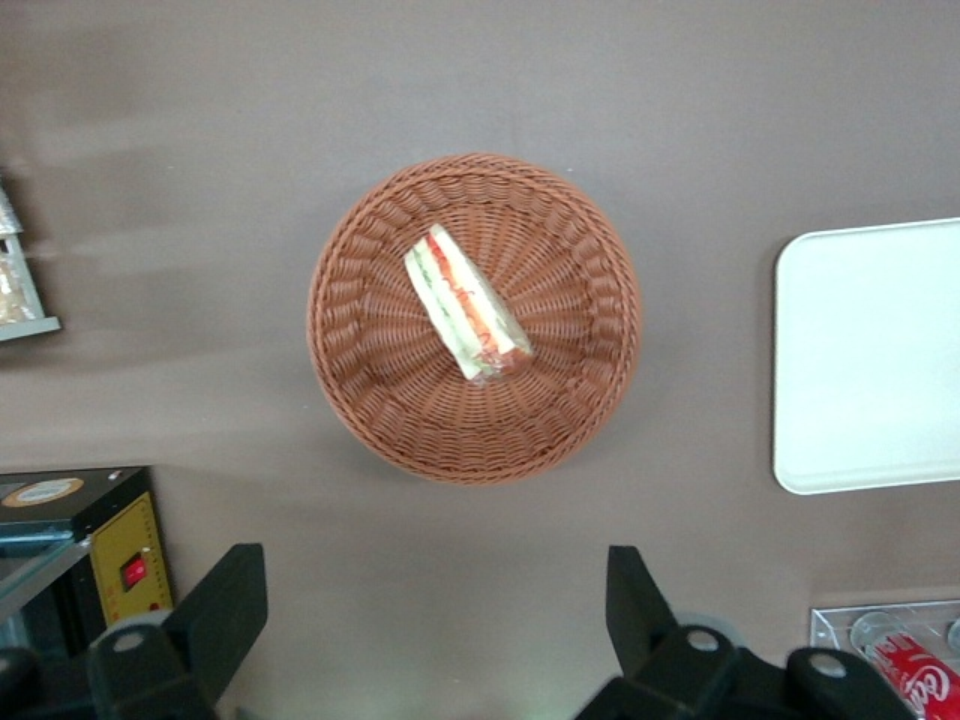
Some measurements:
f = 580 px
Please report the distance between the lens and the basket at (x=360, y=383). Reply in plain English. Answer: Around 550 mm.
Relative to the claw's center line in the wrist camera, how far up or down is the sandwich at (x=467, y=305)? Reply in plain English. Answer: I'd say 51 mm up.
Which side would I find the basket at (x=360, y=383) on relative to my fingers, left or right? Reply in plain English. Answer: I'm going with left.
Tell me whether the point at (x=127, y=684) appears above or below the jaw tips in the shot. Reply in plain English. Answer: In the shot, the point at (x=127, y=684) is below the jaw tips.
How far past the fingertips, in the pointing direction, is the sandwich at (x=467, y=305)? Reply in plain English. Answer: Looks like 310 mm.
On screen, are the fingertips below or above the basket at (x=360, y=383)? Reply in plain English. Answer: The fingertips appear below the basket at (x=360, y=383) in the photo.
